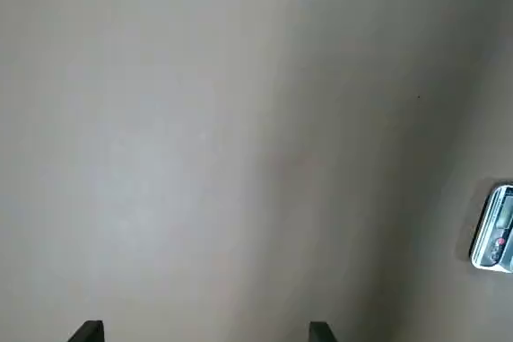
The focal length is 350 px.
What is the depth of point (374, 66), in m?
0.536
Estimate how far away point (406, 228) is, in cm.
60.1
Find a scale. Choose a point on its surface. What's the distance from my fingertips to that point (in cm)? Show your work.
Where the fingertips would meet: pixel (209, 327), depth ≈ 15.6 cm
Scale: pixel (497, 228), depth ≈ 58.3 cm
Ahead = object depth - fingertip depth = 58.3 - 15.6 = 42.7 cm
Right of the fingertips ≈ 46.4 cm
Down from the fingertips ≈ -2.6 cm
Straight-line distance = √(ahead² + right² + down²) = √(42.7² + 46.4² + (-2.6)²) = 63.1 cm
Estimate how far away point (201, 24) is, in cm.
51.9
